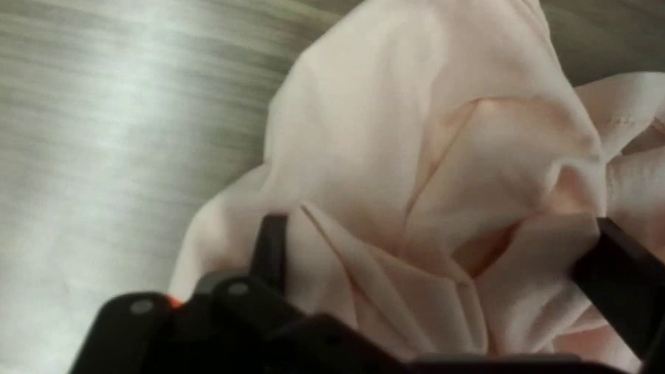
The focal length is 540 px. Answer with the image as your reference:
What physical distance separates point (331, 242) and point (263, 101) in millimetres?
55

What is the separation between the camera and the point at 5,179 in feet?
0.55

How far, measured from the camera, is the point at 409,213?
0.17 meters

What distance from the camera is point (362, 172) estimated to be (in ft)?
0.53

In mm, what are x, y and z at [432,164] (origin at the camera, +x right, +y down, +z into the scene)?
(31, -7, 167)

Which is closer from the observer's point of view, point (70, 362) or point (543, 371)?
point (543, 371)

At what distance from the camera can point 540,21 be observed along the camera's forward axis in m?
0.16

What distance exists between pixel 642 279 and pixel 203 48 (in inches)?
5.48

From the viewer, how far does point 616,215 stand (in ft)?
0.57

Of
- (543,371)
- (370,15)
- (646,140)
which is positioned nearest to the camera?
(543,371)

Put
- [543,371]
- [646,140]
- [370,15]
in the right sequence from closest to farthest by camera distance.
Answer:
[543,371], [370,15], [646,140]

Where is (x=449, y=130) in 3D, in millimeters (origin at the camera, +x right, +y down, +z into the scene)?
(36, -18, 167)

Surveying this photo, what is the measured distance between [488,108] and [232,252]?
0.09 m

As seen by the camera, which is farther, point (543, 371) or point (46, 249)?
point (46, 249)

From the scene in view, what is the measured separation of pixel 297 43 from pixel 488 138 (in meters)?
0.07

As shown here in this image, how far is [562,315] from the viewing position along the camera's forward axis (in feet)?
0.51

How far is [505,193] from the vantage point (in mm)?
157

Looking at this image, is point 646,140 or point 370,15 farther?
point 646,140

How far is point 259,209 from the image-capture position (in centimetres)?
15.9

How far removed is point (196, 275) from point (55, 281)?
0.05 meters

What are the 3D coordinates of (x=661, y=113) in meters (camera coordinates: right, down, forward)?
(0.110, -0.024, 0.180)

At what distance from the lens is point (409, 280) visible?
14.9 centimetres
